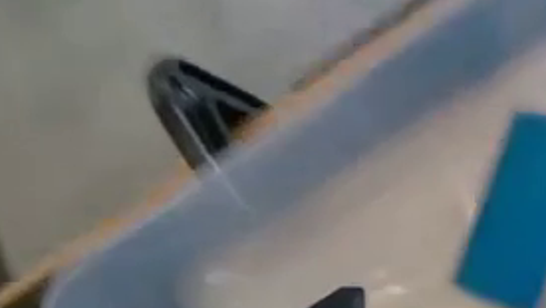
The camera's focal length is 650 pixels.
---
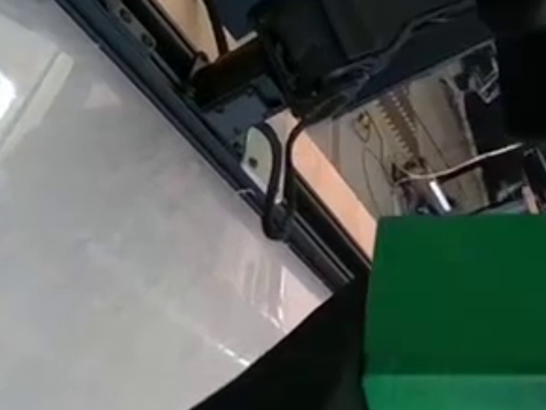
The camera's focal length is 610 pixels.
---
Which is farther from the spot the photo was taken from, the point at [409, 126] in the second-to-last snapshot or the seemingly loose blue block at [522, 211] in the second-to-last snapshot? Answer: The point at [409, 126] in the second-to-last snapshot sits farther back.
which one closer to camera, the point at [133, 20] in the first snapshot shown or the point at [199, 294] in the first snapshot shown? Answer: Looks like the point at [199, 294] in the first snapshot shown.
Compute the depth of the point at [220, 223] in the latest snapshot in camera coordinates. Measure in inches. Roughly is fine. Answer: Roughly 18 in from the viewpoint.
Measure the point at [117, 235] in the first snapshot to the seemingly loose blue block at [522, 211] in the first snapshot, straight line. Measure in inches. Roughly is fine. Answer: Straight line: 5 in.
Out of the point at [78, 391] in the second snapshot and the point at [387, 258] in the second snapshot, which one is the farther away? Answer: That would be the point at [78, 391] in the second snapshot.
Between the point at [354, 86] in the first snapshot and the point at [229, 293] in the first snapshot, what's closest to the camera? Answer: The point at [354, 86] in the first snapshot is in front.
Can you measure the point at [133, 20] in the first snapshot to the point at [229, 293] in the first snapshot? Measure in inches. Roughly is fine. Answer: Somewhere around 40 in.
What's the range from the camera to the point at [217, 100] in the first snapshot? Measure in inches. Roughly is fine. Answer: Roughly 11 in from the viewpoint.
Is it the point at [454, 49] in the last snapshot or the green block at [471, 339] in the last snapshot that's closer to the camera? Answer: That would be the green block at [471, 339] in the last snapshot.
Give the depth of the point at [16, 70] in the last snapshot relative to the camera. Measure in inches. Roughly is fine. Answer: 14 in from the camera.
